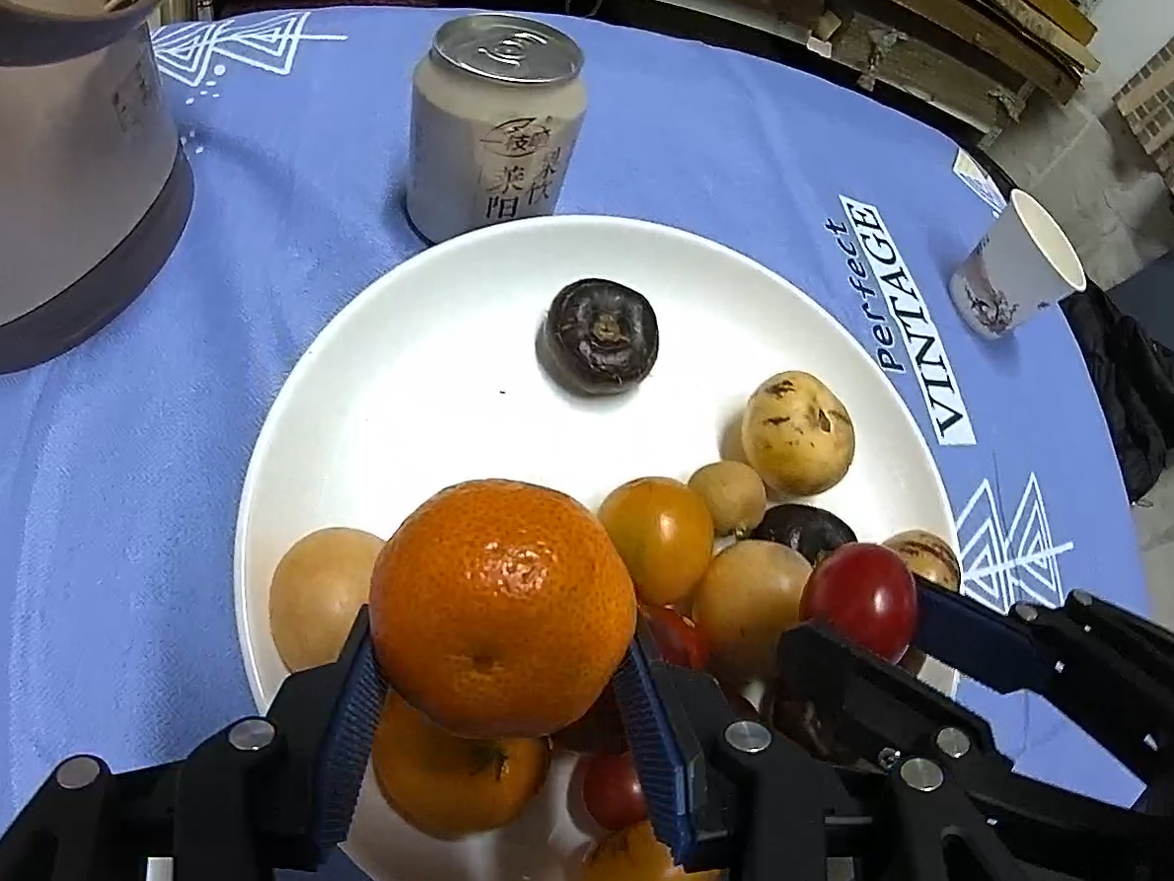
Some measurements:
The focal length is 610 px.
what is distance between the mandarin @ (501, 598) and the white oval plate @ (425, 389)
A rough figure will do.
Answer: 130 millimetres
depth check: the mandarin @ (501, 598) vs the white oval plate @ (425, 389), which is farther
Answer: the white oval plate
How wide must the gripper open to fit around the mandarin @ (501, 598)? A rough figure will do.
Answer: 43 millimetres
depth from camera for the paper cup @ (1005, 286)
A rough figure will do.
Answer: 262 millimetres
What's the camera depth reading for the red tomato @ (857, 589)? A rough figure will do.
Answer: 118 millimetres
